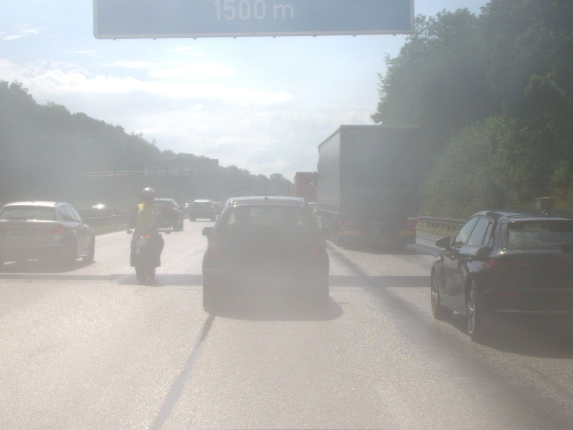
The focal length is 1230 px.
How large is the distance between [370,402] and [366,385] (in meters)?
0.79

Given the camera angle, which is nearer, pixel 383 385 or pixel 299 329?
pixel 383 385

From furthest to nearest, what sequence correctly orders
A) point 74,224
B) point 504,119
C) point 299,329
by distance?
1. point 504,119
2. point 74,224
3. point 299,329

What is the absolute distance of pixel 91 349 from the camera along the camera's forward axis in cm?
1249

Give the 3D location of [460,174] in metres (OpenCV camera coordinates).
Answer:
(10.84, -2.52, 76.33)

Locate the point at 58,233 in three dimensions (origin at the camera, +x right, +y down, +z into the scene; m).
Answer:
(-4.82, 0.38, 25.94)

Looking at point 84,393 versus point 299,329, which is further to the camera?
point 299,329

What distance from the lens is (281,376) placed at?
10.8 metres

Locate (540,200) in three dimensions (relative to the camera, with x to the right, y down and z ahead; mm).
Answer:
(11996, -669, 57833)

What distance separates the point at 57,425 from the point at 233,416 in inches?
50.0

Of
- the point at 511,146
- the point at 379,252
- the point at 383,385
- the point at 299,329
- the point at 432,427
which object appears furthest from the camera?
the point at 511,146

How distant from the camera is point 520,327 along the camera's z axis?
1256 centimetres

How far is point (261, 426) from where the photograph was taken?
8301mm

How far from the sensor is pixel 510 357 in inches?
489

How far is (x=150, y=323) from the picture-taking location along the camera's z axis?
50.2 feet

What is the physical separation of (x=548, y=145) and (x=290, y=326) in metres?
50.2

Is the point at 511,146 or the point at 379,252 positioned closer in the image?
the point at 379,252

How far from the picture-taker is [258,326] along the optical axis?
15.2 metres

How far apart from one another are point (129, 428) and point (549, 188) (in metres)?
51.9

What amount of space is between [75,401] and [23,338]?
435 cm

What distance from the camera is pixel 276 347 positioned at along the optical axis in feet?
42.7

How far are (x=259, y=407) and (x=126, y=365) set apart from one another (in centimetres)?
274

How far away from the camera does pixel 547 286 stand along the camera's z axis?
12.5m
